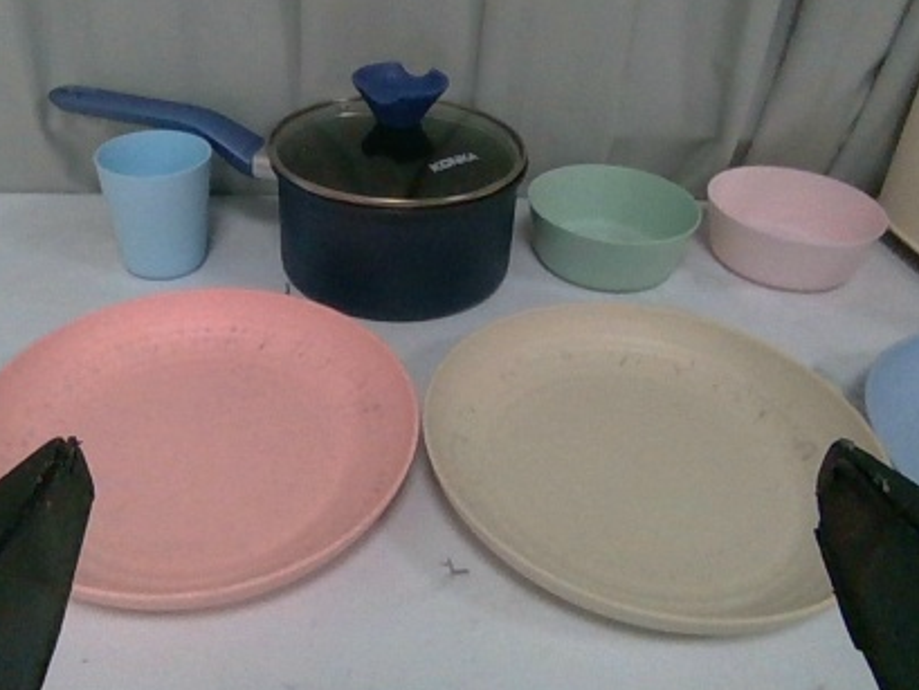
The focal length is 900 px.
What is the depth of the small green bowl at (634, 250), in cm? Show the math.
True size ≈ 10.8 cm
Opposite edges: (533, 228), (695, 228)
Size in pixels = 695 - 533 = 162 px
Distance = focal length × true size / size in pixels = 900 × 10.8 / 162 = 60.0 cm
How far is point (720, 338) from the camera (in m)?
0.517
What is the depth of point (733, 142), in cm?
68.1
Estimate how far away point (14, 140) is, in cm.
67.9
